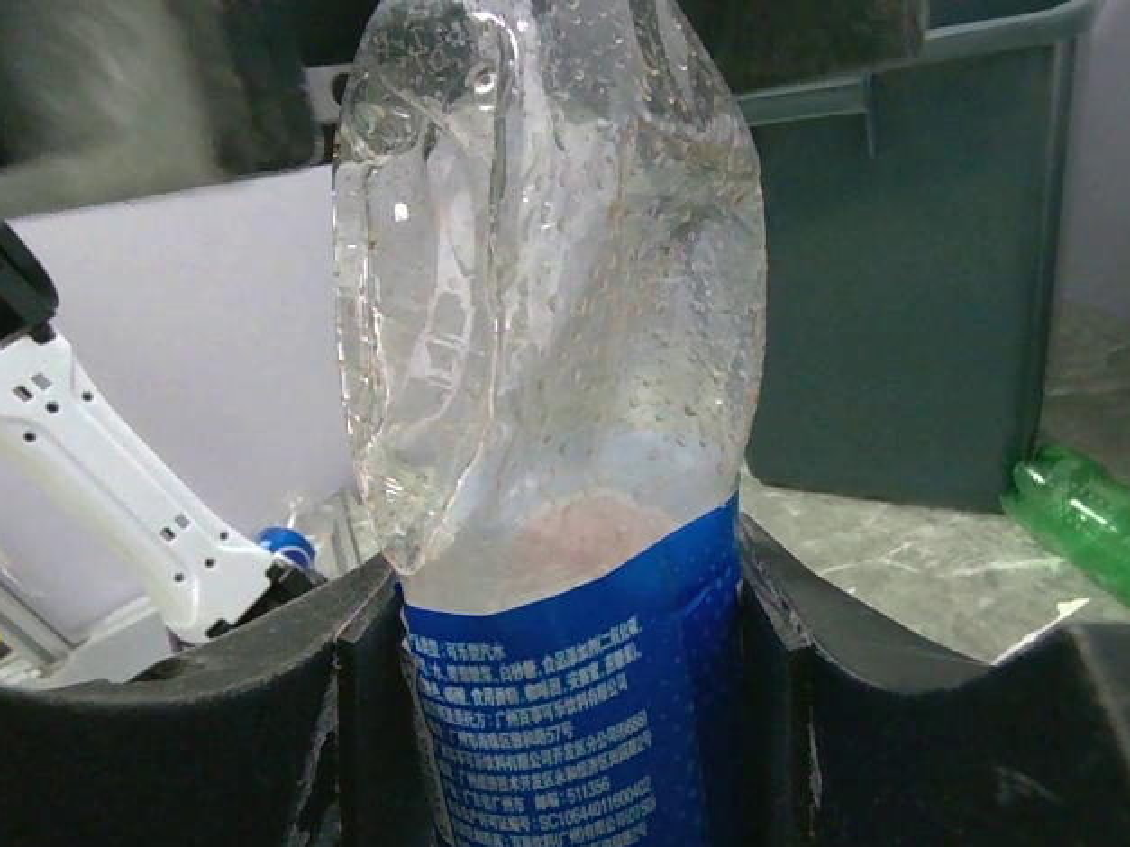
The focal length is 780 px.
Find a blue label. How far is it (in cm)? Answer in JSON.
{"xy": [572, 689], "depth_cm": 8.5}
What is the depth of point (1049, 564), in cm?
52.6
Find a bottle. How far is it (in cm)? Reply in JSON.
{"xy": [546, 175], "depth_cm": 8.5}
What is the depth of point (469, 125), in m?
0.09
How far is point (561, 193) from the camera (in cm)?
8.6
